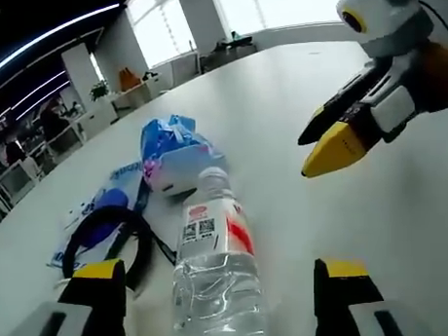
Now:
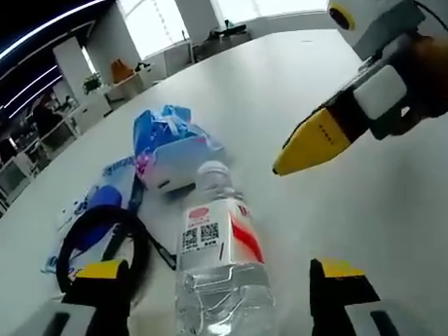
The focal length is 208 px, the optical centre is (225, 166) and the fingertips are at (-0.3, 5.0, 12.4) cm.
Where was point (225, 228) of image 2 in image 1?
[220, 223]
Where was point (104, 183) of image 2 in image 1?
[111, 186]
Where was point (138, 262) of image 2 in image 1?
[141, 258]
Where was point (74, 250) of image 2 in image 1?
[80, 247]
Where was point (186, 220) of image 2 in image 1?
[187, 217]
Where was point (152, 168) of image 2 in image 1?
[158, 173]
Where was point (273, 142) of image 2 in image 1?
[273, 152]
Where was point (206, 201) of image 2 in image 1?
[205, 200]
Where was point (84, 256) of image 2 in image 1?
[89, 252]
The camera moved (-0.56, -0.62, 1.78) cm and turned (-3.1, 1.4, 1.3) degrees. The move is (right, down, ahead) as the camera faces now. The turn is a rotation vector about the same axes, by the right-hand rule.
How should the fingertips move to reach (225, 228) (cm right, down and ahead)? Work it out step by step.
Match in image 1: (220, 223)
Lens distortion: small
Corrected for the turn = (220, 223) rotated by (3.1, -1.4, -1.3) degrees = (216, 211)
Shift in y = 211 - 228 = -17 px
Pixels from centre = 211 - 166 = 45 px
Depth = (focal length * move down - pixels from centre * move ahead) / shift = (208 * (-0.62) - 45 * 1.78) / (-17) = (-128.96 - 80.1) / (-17) = -209.06 / (-17) = 12.3 cm
Right of the camera = (x - centre x) * depth / focal length = (225 - 225) * 12.3 / 208 = 0.0 cm
Down from the camera = (y - centre y) * depth / focal length = (228 - 166) * 12.3 / 208 = 3.7 cm
Offset = (right, down, depth) - fingertips = (0.0, 3.7, 12.3) - (-0.3, 5.0, 12.4) = (0.3, -1.3, -0.1) cm
Between the fingers? maybe
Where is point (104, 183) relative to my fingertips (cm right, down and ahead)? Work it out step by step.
Match in image 1: (111, 186)
Lens distortion: too large to triangulate
Depth ~ 29.6 cm
Right of the camera ~ -19.6 cm
Down from the camera ~ 2.8 cm
Offset = (right, down, depth) - fingertips = (-19.6, 2.8, 29.6) - (-0.3, 5.0, 12.4) = (-19.3, -2.2, 17.2) cm
Between the fingers? no
